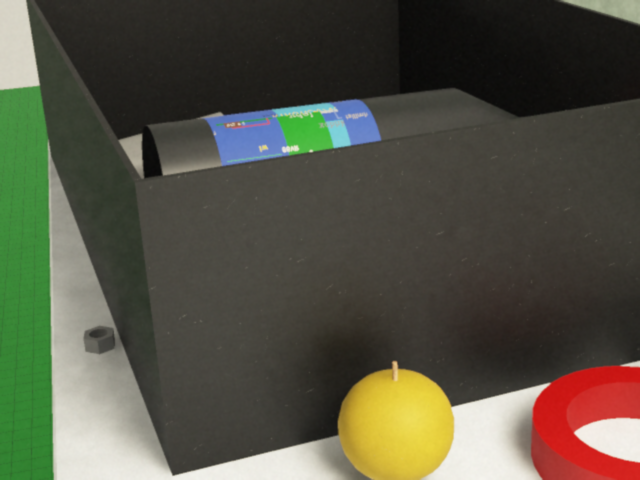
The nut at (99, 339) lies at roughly 27 in from the camera.
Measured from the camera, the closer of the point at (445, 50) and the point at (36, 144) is the point at (445, 50).
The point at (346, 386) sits 23 in from the camera.
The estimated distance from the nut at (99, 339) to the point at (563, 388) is 12 in.
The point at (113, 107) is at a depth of 43 in.
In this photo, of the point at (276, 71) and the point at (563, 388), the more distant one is the point at (276, 71).
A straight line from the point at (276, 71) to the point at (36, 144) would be 128 in long.
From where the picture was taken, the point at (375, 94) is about 47 in away.
